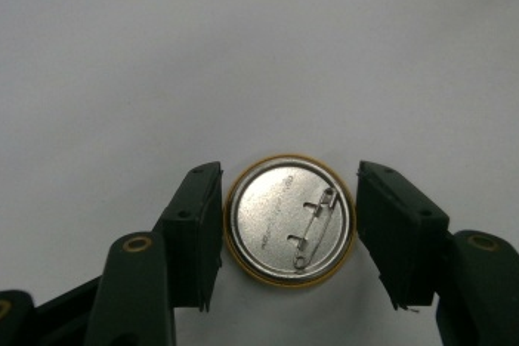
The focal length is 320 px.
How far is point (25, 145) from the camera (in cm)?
12.6
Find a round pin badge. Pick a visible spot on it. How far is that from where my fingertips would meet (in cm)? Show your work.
Where the fingertips would meet: pixel (284, 190), depth ~ 11.4 cm
Round pin badge: pixel (289, 221), depth ~ 9.3 cm
Forward = object depth - fingertip depth = 9.3 - 11.4 = -2.1 cm
Right of the fingertips ~ 0.0 cm
Down from the fingertips ~ 0.8 cm
Distance = sqrt(forward**2 + right**2 + down**2) = sqrt((-2.1)**2 + 0.0**2 + 0.8**2) = 2.2 cm
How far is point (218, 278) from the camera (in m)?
0.11
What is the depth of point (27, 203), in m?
0.12
